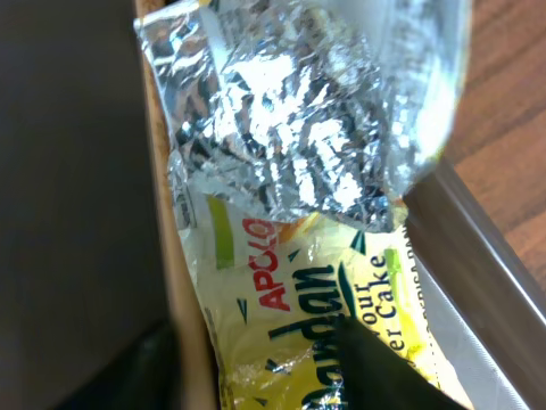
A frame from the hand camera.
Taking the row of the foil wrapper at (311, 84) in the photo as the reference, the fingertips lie below it.
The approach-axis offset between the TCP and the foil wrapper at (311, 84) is 6 mm.
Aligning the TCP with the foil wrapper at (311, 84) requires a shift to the right.
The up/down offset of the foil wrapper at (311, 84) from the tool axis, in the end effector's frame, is 61 mm up.
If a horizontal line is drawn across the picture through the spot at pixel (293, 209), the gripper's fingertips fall below it.
